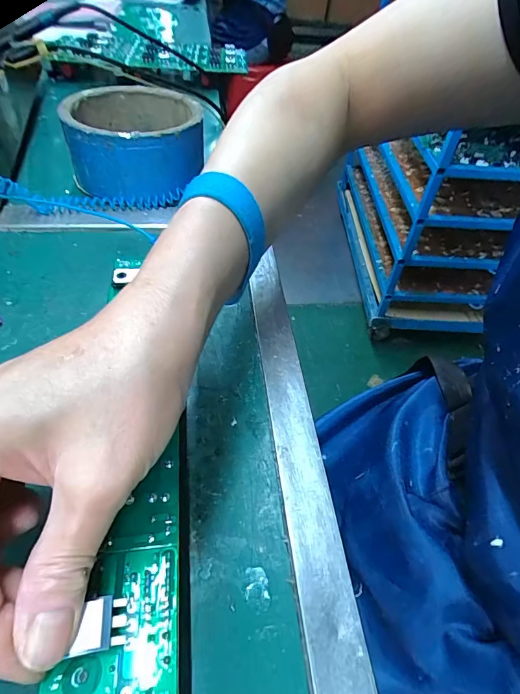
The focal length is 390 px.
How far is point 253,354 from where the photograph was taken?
0.259 meters

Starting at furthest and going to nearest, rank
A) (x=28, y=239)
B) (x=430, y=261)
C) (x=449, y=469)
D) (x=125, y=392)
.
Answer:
(x=430, y=261) → (x=28, y=239) → (x=449, y=469) → (x=125, y=392)

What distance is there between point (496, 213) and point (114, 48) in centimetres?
96.1

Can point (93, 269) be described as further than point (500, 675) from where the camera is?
Yes

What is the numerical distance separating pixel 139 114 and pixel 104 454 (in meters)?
0.403

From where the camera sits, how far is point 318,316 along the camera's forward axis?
4.528 feet

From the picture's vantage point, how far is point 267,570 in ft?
0.582

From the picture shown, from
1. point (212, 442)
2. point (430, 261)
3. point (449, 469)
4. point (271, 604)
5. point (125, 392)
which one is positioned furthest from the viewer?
point (430, 261)

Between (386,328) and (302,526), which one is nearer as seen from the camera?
(302,526)

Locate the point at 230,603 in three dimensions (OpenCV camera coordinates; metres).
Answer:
(-0.013, 0.109, 0.168)

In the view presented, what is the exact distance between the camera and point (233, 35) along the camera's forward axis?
5.286ft

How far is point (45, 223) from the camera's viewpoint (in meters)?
0.329

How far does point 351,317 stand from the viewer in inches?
55.26

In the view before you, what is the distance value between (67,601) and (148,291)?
0.342 feet

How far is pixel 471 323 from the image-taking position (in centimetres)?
124.0

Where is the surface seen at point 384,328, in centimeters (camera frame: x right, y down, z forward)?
(39.1, -5.8, 123.7)

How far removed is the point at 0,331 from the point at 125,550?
7.06 inches

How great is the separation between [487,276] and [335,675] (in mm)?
1317

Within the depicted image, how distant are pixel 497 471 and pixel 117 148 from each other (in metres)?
0.355

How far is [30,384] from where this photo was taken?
0.391ft

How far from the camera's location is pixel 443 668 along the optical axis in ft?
0.783

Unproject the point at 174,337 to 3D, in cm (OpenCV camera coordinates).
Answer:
(-3.0, -0.3, 14.1)
